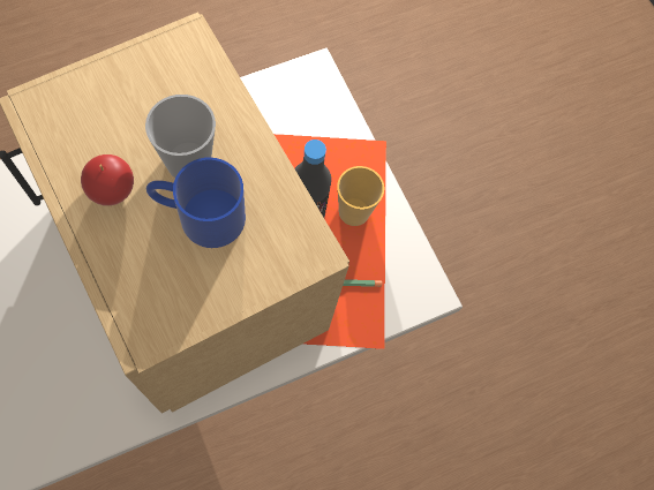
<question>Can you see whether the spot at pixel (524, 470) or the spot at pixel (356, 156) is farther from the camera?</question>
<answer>The spot at pixel (524, 470) lies farther out.</answer>
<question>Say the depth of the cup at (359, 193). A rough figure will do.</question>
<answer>It's 1.2 meters away.</answer>
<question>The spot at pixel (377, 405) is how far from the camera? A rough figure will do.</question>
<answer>Roughly 1.8 meters.</answer>
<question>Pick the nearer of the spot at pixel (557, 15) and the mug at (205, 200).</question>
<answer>The mug at (205, 200) is closest.</answer>
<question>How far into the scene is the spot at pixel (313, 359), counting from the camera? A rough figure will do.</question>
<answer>The camera is 1.1 meters from the spot at pixel (313, 359).</answer>
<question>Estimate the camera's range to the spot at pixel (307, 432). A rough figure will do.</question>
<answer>It's 1.8 meters away.</answer>
